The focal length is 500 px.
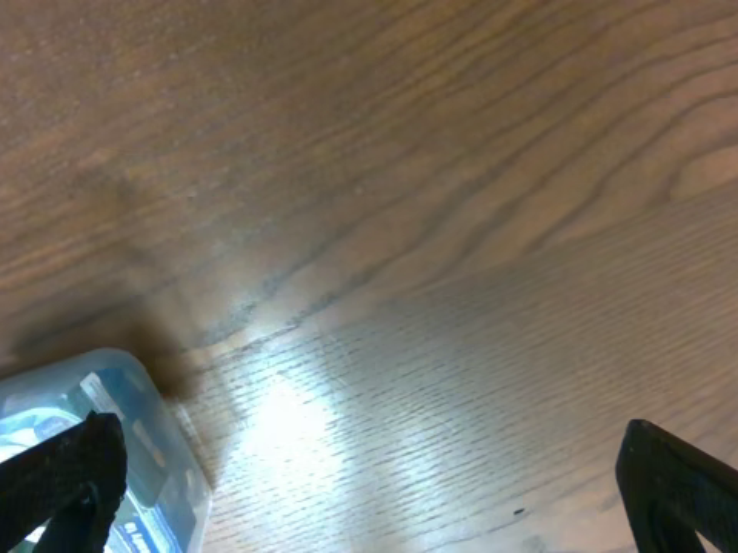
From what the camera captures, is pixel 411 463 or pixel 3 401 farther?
pixel 411 463

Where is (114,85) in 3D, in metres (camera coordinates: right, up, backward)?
(-0.111, 0.084, -0.216)

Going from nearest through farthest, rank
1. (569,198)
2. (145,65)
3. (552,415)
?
1. (145,65)
2. (569,198)
3. (552,415)

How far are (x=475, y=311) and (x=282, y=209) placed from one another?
0.111 m

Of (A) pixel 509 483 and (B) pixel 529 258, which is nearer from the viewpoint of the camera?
(B) pixel 529 258

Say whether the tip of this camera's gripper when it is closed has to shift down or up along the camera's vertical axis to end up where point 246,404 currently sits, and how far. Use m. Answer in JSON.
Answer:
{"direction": "down", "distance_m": 0.034}

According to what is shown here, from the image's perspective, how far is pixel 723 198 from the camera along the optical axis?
251mm

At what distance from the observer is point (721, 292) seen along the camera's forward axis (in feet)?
0.873

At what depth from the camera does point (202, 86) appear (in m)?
0.219

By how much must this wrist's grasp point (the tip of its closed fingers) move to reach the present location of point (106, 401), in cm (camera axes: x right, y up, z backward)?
(-11.3, -1.9, -11.9)

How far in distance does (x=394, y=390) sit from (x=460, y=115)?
5.69 inches

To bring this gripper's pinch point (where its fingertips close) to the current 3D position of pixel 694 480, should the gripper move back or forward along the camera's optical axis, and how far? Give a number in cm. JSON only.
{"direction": "back", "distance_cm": 2.1}

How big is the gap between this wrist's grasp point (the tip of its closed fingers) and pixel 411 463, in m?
0.202

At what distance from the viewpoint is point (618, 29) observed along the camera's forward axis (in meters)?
0.225

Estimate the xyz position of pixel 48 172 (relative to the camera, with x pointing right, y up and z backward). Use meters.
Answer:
(-0.145, 0.047, -0.225)

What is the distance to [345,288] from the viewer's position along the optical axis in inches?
9.87

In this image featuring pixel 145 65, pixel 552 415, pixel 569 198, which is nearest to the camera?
pixel 145 65

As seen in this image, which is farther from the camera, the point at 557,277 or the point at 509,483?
the point at 509,483

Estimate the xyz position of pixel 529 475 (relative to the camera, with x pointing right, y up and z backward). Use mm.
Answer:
(94, -117, -291)

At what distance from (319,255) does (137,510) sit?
0.138 m

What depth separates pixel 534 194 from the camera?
0.799ft

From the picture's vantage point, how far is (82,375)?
0.710 ft

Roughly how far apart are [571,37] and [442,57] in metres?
0.060

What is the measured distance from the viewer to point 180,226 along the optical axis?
0.236 meters

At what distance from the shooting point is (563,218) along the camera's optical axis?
248mm

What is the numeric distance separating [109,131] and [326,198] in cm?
10.1

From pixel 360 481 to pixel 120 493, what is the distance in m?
0.208
